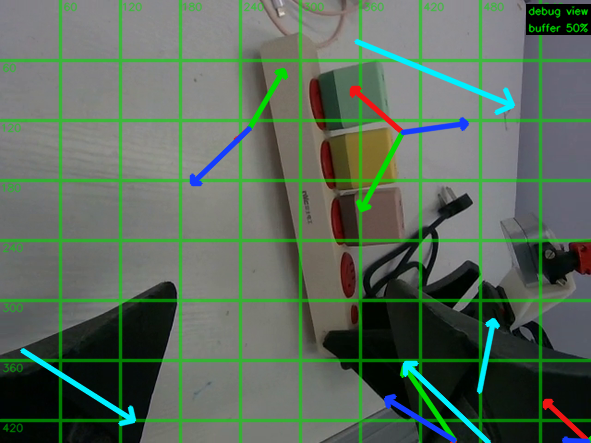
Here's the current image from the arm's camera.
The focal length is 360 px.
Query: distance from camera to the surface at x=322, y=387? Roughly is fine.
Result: From the lens, the surface at x=322, y=387 is about 13 in away.
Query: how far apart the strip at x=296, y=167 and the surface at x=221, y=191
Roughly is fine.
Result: The vector from the strip at x=296, y=167 to the surface at x=221, y=191 has a length of 2 in.
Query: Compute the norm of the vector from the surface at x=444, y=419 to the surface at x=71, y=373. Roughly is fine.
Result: The direct distance between the surface at x=444, y=419 and the surface at x=71, y=373 works out to 4 in.
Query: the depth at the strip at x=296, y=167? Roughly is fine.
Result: From where the picture was taken, the strip at x=296, y=167 is about 10 in away.
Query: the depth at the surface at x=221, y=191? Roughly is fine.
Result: Along the camera's viewing axis, the surface at x=221, y=191 is 10 in out.
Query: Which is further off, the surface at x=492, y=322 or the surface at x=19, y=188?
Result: Of the surface at x=492, y=322 and the surface at x=19, y=188, the one with the larger depth is the surface at x=492, y=322.
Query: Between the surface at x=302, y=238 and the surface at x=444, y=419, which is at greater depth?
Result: Of the surface at x=302, y=238 and the surface at x=444, y=419, the camera is farther from the surface at x=302, y=238.
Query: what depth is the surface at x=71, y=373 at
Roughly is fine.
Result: The camera sees the surface at x=71, y=373 at a depth of 3 in.
